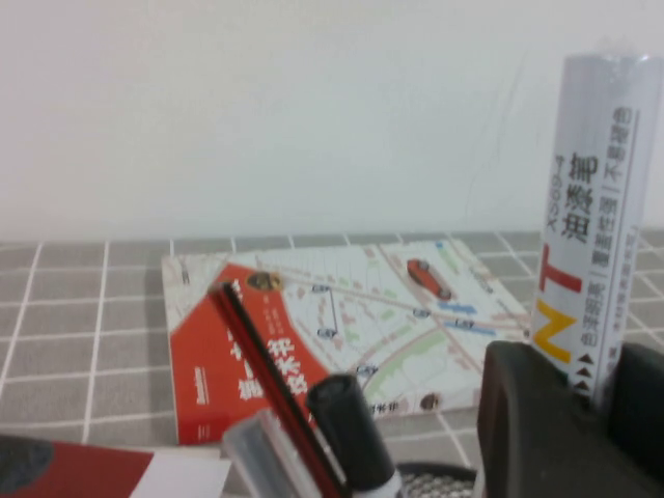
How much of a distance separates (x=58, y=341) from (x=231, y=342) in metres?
0.110

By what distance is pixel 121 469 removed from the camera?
287 mm

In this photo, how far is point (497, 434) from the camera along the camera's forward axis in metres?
0.104

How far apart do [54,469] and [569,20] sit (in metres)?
0.469

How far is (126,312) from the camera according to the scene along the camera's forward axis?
1.391 ft

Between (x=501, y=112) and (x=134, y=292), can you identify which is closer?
(x=134, y=292)

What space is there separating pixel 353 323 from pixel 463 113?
8.54 inches

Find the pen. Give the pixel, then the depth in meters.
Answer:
(601, 218), 0.097 meters

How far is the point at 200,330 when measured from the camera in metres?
0.385

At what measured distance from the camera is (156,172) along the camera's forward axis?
1.602ft

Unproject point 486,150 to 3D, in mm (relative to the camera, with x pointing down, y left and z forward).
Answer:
(-92, -138, 541)

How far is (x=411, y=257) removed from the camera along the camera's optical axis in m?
0.493

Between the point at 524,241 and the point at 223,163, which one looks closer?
the point at 223,163

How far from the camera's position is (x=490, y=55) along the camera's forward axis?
49.6 cm

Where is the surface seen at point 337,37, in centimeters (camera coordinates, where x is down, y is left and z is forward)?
(-16.2, -0.9, 46.3)

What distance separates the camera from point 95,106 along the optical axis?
0.453 m

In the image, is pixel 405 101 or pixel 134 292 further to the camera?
pixel 405 101

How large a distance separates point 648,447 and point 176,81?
0.420m
